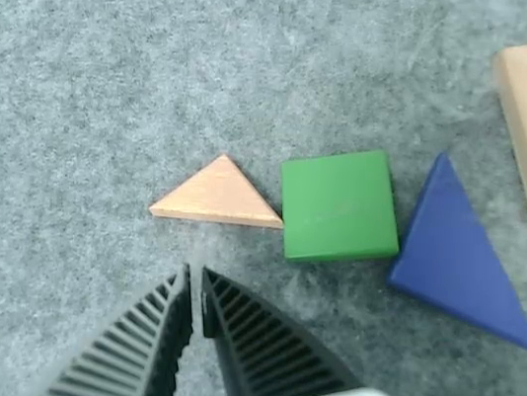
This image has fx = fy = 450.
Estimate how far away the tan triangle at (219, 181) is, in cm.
18.1
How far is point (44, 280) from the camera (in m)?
0.182
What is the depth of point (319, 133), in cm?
17.6
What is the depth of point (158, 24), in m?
0.200
